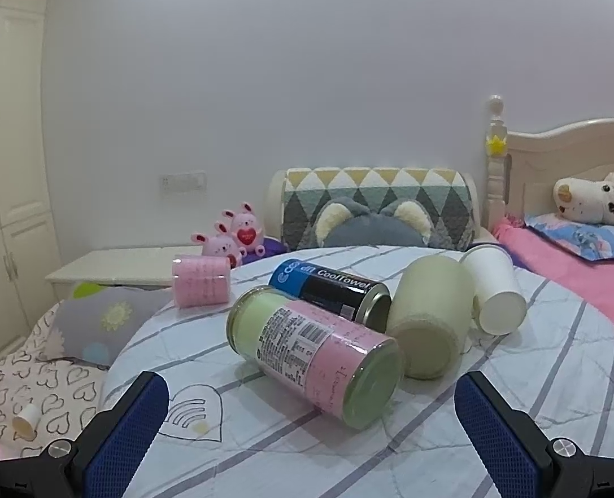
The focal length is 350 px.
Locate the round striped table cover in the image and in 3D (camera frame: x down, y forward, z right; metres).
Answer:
(317, 496), at (0.136, 0.157, 0.006)

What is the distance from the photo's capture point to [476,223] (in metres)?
1.093

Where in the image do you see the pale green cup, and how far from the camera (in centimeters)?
[430,321], 23.9 centimeters

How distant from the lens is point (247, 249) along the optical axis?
1020 mm

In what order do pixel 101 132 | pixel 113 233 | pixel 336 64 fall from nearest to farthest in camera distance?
pixel 336 64 < pixel 101 132 < pixel 113 233

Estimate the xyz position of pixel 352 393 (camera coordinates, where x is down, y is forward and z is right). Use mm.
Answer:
(82, 186, 26)

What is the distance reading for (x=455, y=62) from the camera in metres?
1.103

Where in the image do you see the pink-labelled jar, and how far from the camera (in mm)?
(314,355), 209 mm

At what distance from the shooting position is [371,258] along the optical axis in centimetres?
53.6

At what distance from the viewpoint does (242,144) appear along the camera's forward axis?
4.417 feet

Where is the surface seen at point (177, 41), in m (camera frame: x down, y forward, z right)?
(-0.900, 1.228, -0.552)

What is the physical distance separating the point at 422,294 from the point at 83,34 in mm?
1939

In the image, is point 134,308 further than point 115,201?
No

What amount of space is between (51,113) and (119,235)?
82.7cm

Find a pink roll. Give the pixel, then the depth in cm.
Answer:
[201, 281], 38.1 cm

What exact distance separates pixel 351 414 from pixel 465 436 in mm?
82

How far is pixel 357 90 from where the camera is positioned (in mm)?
1208

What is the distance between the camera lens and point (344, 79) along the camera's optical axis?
1.202m

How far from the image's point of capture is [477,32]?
3.417 ft

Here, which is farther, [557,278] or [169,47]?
[169,47]

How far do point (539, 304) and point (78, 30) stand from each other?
6.840 ft
